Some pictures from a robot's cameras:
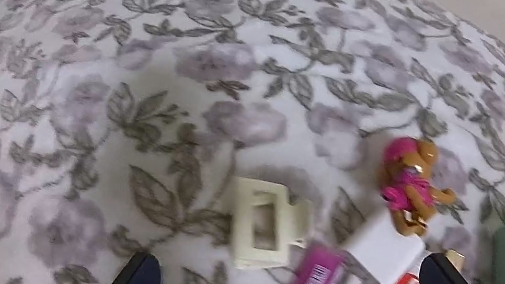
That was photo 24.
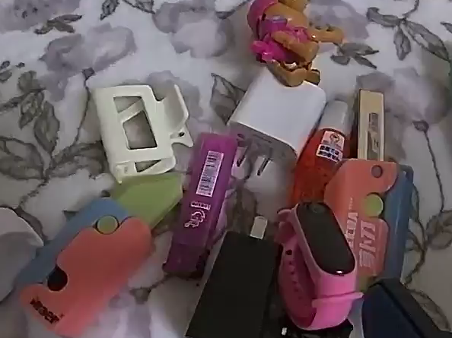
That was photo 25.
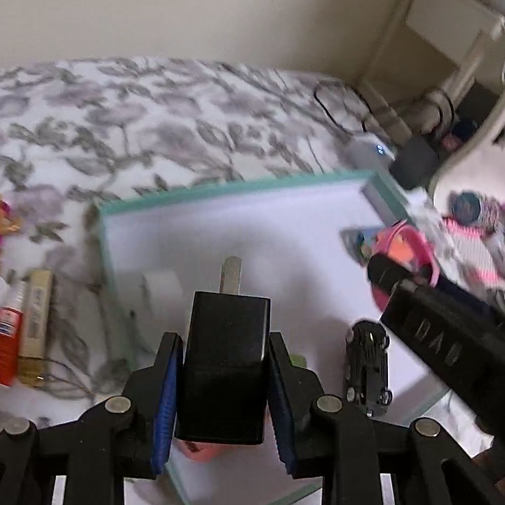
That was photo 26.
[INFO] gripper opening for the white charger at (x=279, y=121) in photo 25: 1.6 in
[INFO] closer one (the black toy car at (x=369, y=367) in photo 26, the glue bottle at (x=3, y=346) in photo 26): the glue bottle
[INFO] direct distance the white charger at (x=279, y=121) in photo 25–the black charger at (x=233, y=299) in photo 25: 4.0 in
